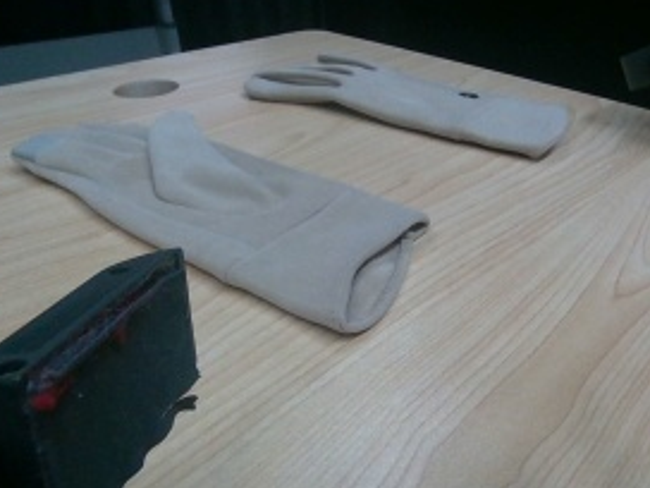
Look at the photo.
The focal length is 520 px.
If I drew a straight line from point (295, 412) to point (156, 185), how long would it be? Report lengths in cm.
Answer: 17.5 centimetres
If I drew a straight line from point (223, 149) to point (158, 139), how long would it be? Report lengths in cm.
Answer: 3.9 centimetres
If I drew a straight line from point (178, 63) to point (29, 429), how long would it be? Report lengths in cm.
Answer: 50.3 centimetres
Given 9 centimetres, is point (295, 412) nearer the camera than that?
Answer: no
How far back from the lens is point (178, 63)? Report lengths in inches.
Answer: 20.2 inches
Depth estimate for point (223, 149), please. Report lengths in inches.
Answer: 13.0 inches
